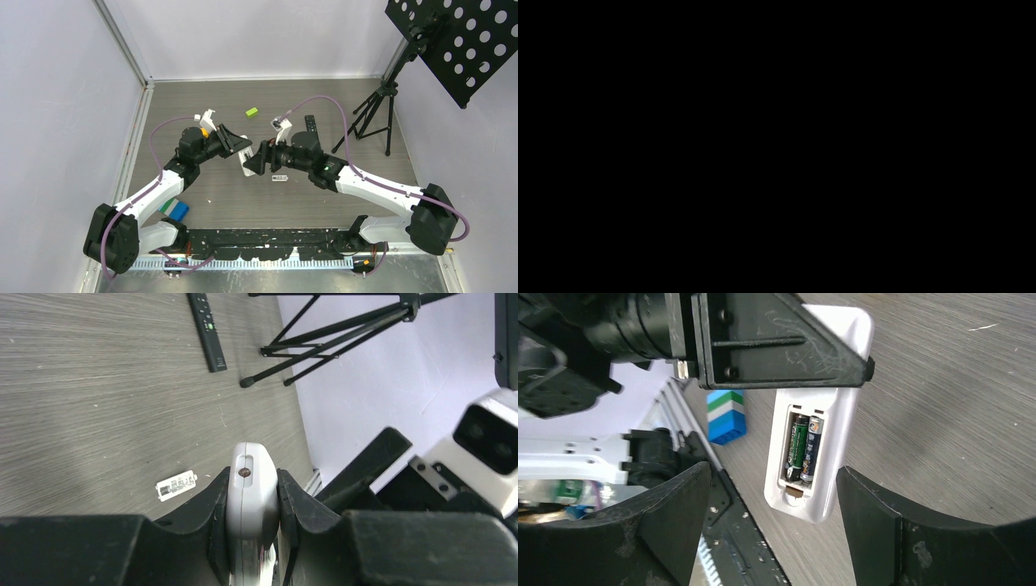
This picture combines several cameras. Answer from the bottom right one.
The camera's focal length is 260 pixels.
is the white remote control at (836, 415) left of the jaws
no
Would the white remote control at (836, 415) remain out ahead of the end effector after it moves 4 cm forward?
no
